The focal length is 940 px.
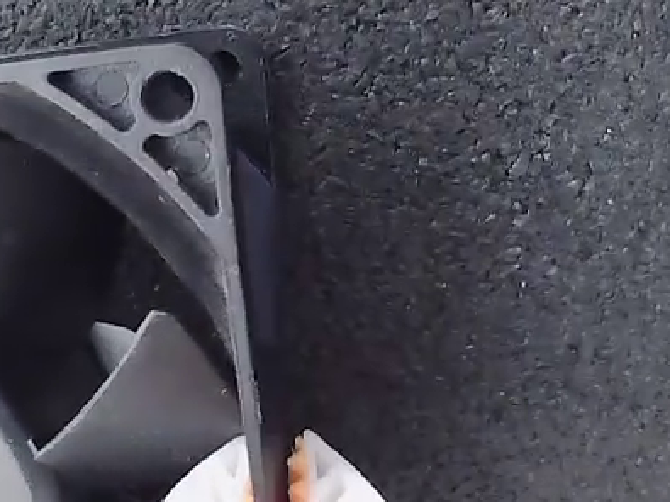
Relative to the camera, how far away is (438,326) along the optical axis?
117 mm

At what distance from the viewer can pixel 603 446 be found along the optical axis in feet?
0.394

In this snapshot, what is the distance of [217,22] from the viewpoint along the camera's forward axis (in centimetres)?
10.9

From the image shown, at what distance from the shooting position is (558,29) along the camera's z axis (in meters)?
0.107

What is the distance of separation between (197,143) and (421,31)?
0.128ft

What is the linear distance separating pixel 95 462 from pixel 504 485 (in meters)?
0.056

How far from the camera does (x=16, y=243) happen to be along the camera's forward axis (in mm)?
93

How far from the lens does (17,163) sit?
9.0cm

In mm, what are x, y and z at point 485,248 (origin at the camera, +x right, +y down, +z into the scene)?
(19, 0, 114)

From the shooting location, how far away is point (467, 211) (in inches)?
4.46

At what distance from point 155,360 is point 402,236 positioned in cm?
3.7

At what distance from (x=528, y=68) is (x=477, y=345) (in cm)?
3.6

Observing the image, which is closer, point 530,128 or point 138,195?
point 138,195

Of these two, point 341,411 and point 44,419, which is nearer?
point 44,419

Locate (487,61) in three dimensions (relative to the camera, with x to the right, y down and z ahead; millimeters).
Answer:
(18, -23, 109)

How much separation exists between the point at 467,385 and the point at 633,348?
2.3cm

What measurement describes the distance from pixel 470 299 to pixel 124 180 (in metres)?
0.050

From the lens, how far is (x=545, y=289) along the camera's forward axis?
0.377 feet

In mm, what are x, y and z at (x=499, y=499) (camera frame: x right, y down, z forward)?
(23, 34, 123)

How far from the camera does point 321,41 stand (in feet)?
0.358

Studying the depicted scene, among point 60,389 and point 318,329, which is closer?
point 60,389
